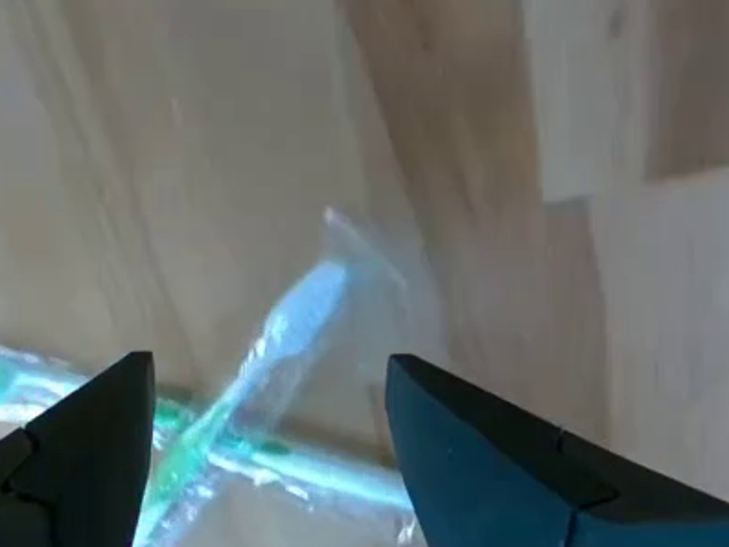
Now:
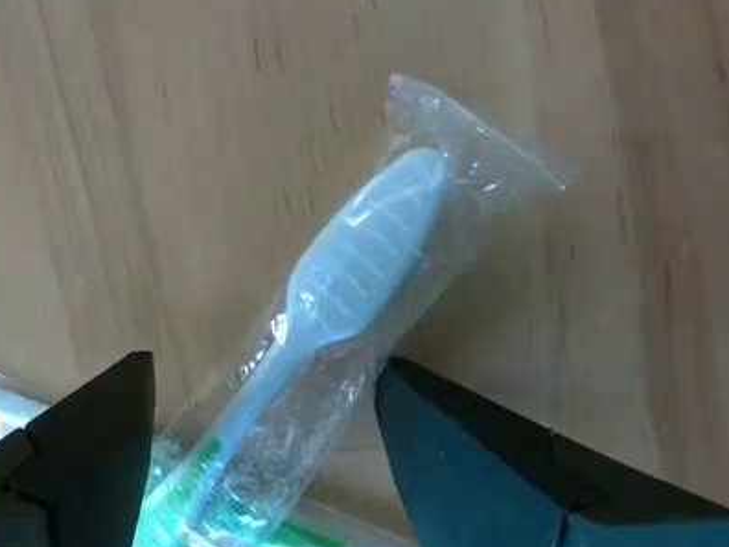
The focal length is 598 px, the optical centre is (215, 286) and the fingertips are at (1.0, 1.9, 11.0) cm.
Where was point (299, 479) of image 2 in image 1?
[274, 419]
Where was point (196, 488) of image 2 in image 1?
[213, 428]
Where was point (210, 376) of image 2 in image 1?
[218, 370]
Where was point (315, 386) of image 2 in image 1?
[280, 374]
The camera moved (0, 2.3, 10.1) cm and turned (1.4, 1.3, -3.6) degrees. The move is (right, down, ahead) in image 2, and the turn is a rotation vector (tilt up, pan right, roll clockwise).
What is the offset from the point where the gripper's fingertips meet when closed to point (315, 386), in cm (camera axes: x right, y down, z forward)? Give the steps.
Same point in image 1: (280, 374)
Lens distortion: small
Corrected for the turn = (280, 374) rotated by (-1.4, -1.3, 3.6) degrees = (260, 392)
Parallax in x = 260 - 315 = -55 px
Pixels from centre = 260 - 215 = 45 px
Depth = (focal length * move right - pixels from centre * move ahead) / parallax = (598 * 0 - 45 * 10.1) / (-55) = (0 - 454.5) / (-55) = -454.5 / (-55) = 8.3 cm
Right of the camera = (x - centre x) * depth / focal length = (315 - 215) * 8.3 / 598 = 1.4 cm
Down from the camera = (y - centre y) * depth / focal length = (386 - 286) * 8.3 / 598 = 1.4 cm
From the fingertips = (right, down, depth) - fingertips = (1.4, 1.4, 8.3) - (1.0, 1.9, 11.0) = (0.4, -0.5, -2.7) cm
Between the fingers? maybe
